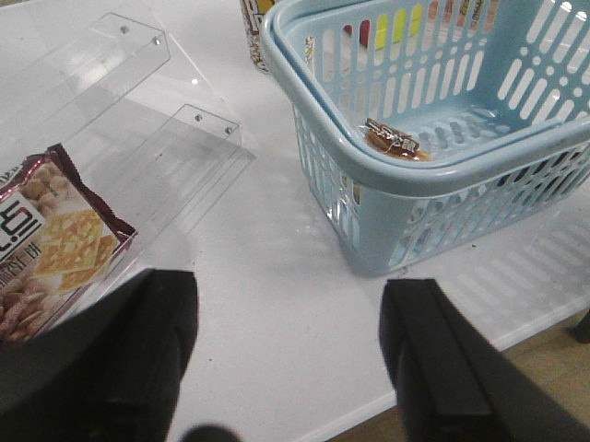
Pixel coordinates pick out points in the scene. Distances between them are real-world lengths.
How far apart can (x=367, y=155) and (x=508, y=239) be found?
25.3 centimetres

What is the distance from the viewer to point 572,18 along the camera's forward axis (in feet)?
1.411

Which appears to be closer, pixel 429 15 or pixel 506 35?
pixel 429 15

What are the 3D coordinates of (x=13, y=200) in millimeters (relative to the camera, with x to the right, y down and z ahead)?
(-212, 0, 343)

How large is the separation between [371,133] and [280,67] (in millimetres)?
144

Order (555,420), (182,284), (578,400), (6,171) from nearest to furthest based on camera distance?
(555,420) → (182,284) → (6,171) → (578,400)

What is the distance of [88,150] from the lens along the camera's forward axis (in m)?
0.545

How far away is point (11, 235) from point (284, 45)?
0.825 feet

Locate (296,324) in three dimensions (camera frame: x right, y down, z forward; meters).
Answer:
(0.001, 0.111, 0.404)

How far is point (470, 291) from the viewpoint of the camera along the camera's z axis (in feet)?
1.375

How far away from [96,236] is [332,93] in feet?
0.871

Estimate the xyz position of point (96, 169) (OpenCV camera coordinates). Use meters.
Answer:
(-0.230, -0.035, 0.525)

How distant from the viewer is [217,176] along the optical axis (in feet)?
1.690

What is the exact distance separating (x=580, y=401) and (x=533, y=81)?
3.050 feet

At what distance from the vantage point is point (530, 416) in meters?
0.068

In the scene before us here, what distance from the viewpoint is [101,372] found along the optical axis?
0.078 metres

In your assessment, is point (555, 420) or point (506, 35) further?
point (506, 35)

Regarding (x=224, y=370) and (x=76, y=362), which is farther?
(x=224, y=370)

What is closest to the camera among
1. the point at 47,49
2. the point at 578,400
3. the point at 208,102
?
the point at 208,102

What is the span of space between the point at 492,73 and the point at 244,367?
424 mm

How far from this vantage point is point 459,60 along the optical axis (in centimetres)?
50.4

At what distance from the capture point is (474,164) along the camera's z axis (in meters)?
0.271

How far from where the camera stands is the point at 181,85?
0.620 meters
